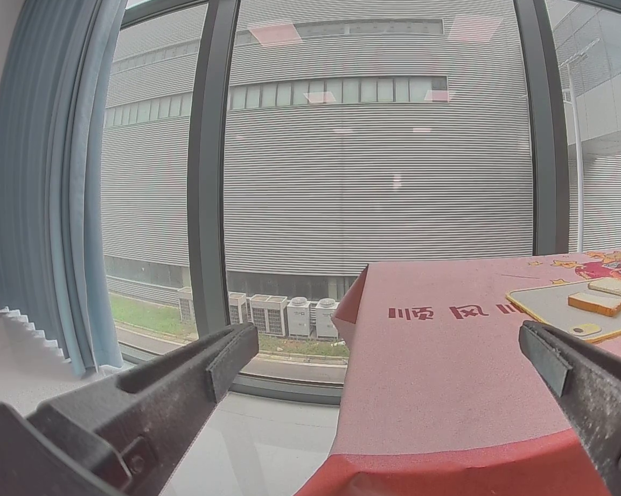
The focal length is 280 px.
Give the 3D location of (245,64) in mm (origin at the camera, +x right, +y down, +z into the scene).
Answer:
(-339, -821, 1135)

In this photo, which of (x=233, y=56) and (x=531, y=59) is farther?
(x=233, y=56)

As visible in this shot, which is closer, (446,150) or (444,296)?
(444,296)

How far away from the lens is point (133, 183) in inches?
53.85

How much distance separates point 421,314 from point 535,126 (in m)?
1.065

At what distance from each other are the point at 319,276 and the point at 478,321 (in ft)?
3.017

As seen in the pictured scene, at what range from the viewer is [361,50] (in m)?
0.995

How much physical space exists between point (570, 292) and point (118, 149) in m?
1.884

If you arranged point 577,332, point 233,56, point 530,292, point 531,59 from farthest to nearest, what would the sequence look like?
point 233,56
point 531,59
point 530,292
point 577,332

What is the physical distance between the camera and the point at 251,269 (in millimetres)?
1309

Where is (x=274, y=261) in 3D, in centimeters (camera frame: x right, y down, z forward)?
(-15.9, 6.2, 127.4)

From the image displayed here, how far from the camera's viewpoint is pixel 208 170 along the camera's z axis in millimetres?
1146

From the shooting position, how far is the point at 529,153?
2.967ft

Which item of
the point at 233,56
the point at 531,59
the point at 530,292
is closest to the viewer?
the point at 530,292

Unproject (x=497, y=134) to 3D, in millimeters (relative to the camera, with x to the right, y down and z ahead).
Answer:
(763, -455, 926)

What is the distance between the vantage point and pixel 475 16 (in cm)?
83.1

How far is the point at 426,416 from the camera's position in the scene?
197 mm

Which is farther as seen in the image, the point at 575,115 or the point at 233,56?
the point at 233,56

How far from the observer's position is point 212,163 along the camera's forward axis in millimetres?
1162

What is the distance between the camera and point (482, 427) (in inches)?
6.68

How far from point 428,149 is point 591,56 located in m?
1.008

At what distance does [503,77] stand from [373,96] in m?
0.595

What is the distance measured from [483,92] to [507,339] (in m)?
1.095
